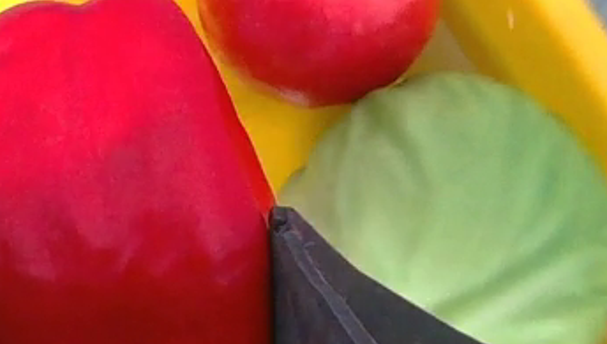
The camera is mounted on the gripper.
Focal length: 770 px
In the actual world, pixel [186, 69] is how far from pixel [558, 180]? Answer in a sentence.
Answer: The actual distance between pixel [186, 69] and pixel [558, 180] is close to 12.1 centimetres.
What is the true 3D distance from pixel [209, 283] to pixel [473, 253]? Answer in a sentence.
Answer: The segment joining pixel [209, 283] and pixel [473, 253] has a length of 10.4 centimetres.
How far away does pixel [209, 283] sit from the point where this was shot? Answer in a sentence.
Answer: Pixel [209, 283] is at a depth of 12.3 centimetres.
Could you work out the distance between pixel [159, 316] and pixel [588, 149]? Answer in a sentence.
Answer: The straight-line distance between pixel [159, 316] and pixel [588, 149] is 17.5 centimetres.
